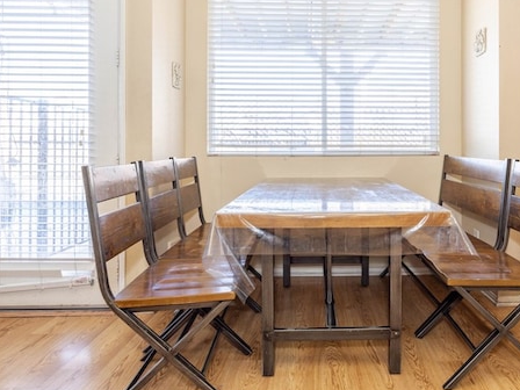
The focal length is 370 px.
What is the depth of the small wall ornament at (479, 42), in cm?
256.1
